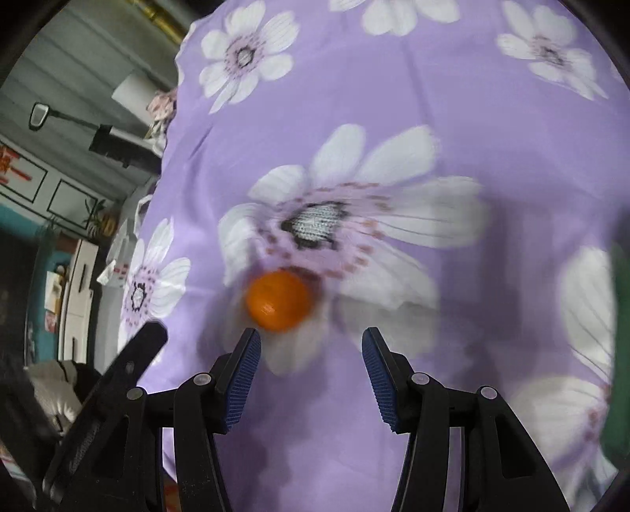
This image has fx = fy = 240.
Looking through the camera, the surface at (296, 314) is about 6.4 in away.
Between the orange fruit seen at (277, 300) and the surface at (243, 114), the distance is 13.0 in.
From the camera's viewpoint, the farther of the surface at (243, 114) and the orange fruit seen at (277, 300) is the surface at (243, 114).
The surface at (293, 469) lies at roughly 5.7 in from the camera.
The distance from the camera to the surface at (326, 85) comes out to 10.4 in.
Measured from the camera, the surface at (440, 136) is 6.8 in away.
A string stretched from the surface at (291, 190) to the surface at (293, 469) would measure 9.6 in.
